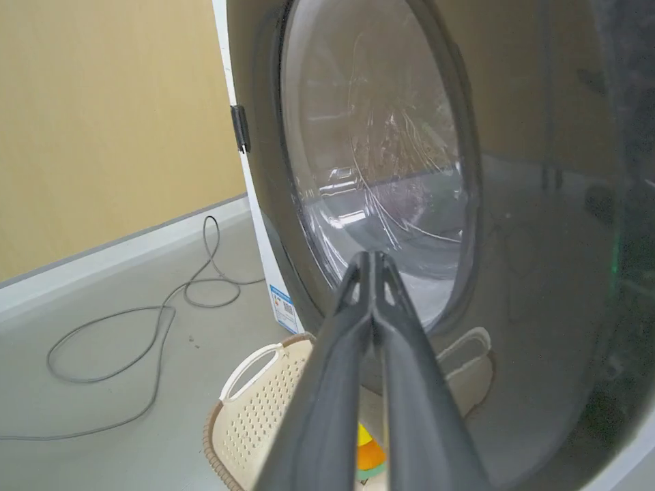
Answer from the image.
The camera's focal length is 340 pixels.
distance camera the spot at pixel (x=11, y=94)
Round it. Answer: Approximately 74 cm.
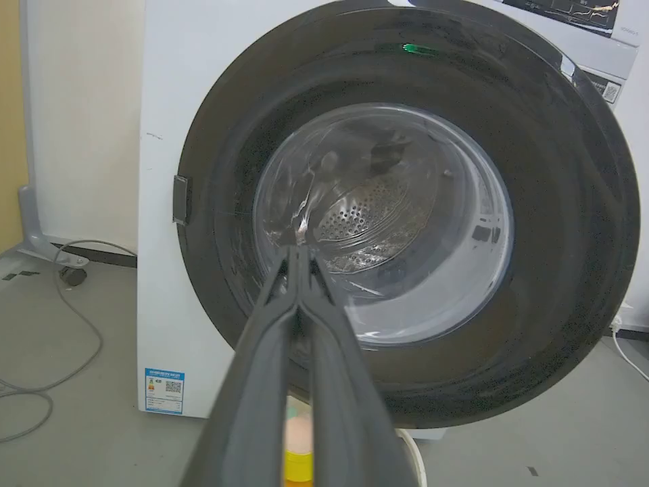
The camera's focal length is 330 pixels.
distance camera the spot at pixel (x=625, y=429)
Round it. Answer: Approximately 86 cm.
